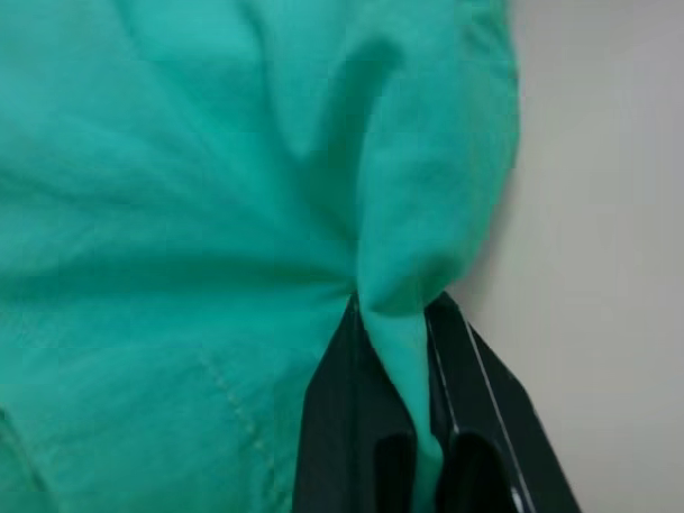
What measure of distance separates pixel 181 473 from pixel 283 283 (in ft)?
0.128

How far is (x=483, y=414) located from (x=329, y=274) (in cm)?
4.2

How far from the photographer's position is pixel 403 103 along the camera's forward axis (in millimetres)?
67

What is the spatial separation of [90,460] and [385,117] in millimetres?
69

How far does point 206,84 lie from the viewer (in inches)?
3.71

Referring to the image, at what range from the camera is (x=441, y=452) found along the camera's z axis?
60mm

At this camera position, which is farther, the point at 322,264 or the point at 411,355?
the point at 322,264

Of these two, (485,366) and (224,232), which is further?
(224,232)

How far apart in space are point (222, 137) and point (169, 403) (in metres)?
0.054

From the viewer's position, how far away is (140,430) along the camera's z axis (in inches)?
2.70

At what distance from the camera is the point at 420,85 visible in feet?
0.219

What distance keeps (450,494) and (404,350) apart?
0.021 m

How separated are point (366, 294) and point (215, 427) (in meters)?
0.033

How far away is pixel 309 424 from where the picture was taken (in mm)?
60

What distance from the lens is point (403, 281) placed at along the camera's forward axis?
67 mm

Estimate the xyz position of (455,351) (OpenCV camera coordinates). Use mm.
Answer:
(17, 14, 66)

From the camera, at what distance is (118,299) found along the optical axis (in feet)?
0.275

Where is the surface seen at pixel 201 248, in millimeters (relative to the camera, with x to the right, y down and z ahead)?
(-28, -2, 88)

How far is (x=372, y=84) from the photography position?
0.071m

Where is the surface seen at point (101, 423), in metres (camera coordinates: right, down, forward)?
(-0.037, 0.026, 0.068)
